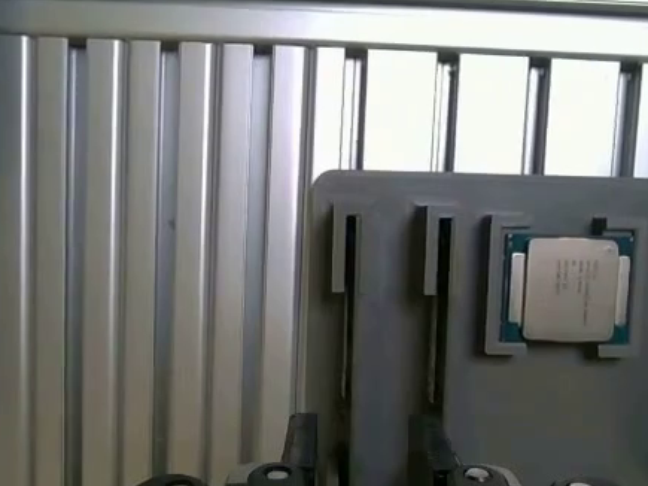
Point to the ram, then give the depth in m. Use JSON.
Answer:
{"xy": [344, 407], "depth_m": 0.251}

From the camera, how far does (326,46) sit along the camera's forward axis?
0.855ft

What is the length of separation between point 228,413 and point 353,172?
4.76 inches

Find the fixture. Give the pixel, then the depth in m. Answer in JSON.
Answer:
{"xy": [559, 436], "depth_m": 0.253}

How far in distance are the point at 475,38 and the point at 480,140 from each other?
0.145ft

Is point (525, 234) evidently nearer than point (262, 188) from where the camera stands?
Yes

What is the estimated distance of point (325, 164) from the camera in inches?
10.22

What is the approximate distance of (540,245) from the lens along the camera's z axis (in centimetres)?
23.8

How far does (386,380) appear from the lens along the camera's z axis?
252mm

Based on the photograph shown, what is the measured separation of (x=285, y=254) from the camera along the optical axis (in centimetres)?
26.0

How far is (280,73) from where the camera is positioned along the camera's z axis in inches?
10.23

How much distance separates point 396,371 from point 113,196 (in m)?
0.147

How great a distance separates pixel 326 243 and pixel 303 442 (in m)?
0.130

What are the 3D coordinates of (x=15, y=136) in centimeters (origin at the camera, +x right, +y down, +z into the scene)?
(-13.6, -4.7, 25.9)

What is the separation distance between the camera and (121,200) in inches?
10.26

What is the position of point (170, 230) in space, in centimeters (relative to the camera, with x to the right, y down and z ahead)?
(-6.8, -0.6, 26.2)

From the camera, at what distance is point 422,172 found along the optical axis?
25.2 cm
